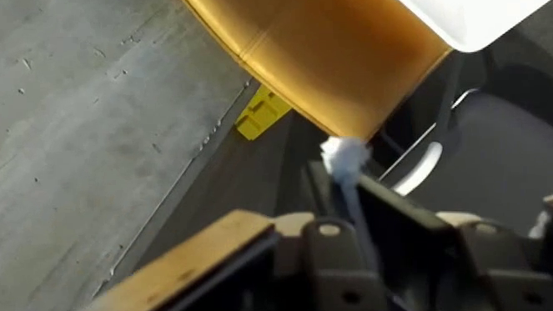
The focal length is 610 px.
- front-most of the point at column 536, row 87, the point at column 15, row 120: The point at column 15, row 120.
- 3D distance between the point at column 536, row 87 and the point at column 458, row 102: 21.5 inches.
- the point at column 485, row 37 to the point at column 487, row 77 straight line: 29.8 inches.
